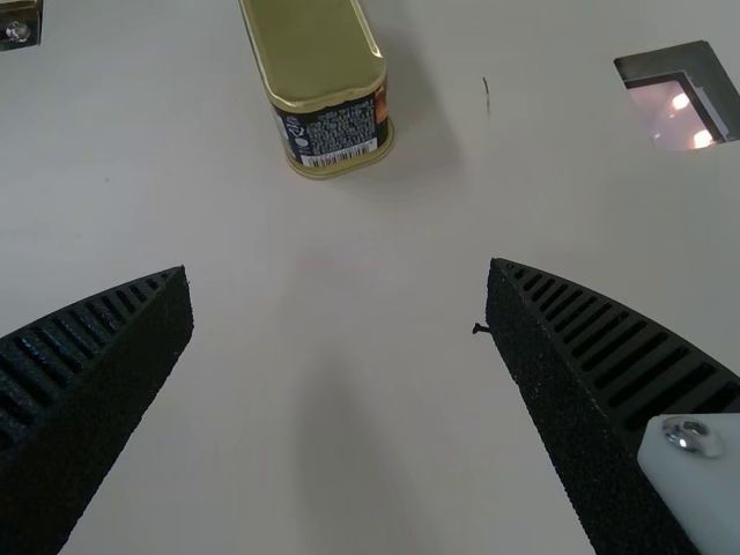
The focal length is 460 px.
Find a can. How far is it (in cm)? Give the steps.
Pixel: (322, 64)
Edges: (268, 94), (383, 57)
Size in the image = √((383 − 268)² + (94 − 57)²) = 121 px
True size ≈ 5.0 cm
Distance = focal length × true size / size in the image = 460 × 5.0 / 121 = 19.0 cm
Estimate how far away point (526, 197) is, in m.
0.22
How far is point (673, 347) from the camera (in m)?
0.08
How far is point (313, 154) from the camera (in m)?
0.22
